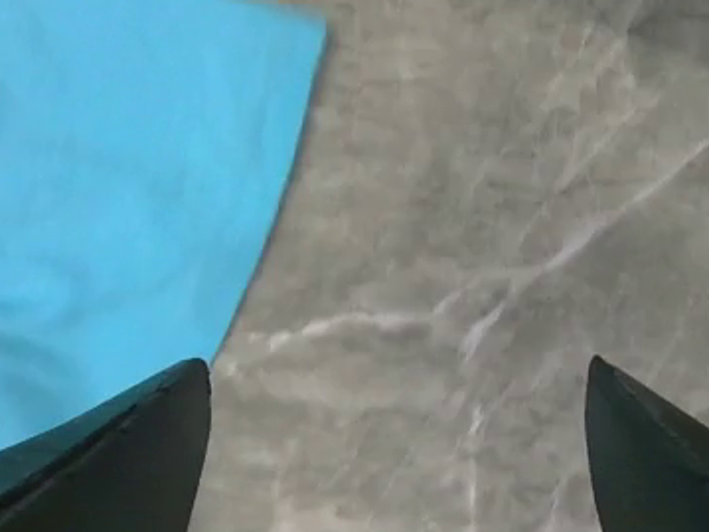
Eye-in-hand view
range to the point at (x=498, y=133) (mm): 237
farther target (the point at (x=109, y=354), the point at (x=68, y=434)): point at (x=109, y=354)
distance between the point at (x=506, y=28) and the point at (x=68, y=434) (mm): 174
distance from the point at (x=498, y=133) to the point at (x=109, y=354) (mm): 133
